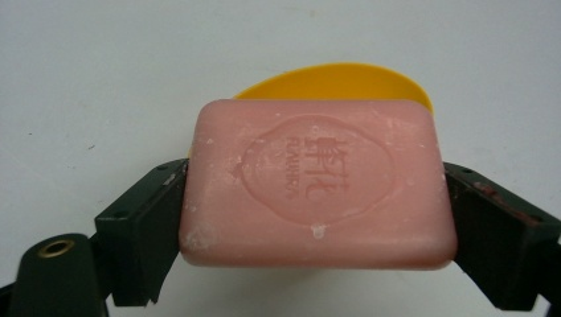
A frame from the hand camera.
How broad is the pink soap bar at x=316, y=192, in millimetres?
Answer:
That'd be about 48mm.
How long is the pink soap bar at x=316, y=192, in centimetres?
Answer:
7cm or so.
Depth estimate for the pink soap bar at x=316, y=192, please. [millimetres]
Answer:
78mm or so.
